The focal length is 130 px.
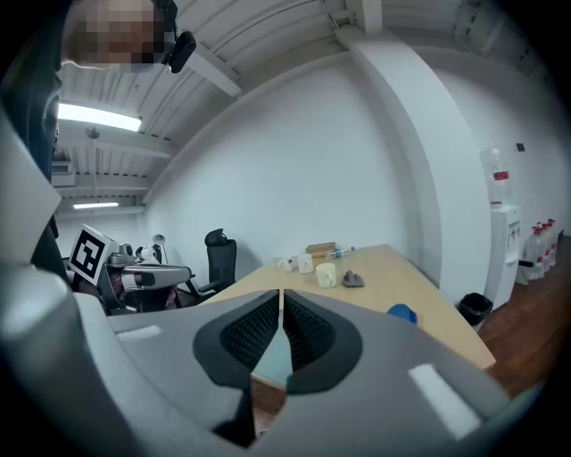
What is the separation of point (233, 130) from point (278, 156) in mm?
720

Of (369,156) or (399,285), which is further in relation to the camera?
(369,156)

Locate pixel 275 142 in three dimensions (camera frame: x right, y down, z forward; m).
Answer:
(-0.091, -0.777, 1.157)

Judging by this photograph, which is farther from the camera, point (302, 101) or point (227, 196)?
point (227, 196)

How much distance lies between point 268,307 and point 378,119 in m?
1.422

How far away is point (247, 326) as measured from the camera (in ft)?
0.214

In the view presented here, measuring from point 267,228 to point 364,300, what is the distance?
1.017m

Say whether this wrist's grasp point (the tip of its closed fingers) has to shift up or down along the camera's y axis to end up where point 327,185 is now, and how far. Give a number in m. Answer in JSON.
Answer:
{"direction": "up", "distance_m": 0.370}

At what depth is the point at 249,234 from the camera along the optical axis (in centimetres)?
136.7

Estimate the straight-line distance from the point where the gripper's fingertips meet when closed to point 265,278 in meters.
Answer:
0.810

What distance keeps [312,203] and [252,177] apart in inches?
26.17

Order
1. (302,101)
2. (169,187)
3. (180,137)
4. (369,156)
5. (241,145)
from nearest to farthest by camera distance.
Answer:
1. (369,156)
2. (302,101)
3. (241,145)
4. (180,137)
5. (169,187)

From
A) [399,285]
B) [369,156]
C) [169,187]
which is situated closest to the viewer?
[399,285]

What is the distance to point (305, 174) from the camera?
43.14 inches

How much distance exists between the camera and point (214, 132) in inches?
55.63

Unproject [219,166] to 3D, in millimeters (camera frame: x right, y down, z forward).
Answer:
(-766, -681, 1422)

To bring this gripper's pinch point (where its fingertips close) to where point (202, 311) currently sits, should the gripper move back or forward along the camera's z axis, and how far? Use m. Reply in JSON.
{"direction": "back", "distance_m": 0.045}

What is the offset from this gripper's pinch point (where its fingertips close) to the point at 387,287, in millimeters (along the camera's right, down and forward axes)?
(416, 201, 320)

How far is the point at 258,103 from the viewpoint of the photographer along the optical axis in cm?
116.6

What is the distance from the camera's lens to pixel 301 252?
117.9cm

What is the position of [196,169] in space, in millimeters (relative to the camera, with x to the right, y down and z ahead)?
(-1214, -758, 1578)

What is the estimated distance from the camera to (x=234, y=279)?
1.142 metres

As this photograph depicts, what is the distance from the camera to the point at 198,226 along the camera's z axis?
1.663 metres

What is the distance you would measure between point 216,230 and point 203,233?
0.491 m

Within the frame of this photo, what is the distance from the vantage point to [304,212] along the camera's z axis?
113.3 cm

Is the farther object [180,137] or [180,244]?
[180,244]

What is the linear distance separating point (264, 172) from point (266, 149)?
234mm
